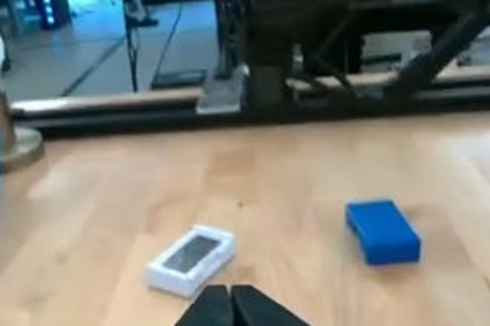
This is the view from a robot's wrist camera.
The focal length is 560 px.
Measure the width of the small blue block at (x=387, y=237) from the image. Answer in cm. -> Approximately 3.7 cm.
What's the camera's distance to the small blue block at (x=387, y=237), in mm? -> The camera is 364 mm from the small blue block at (x=387, y=237).
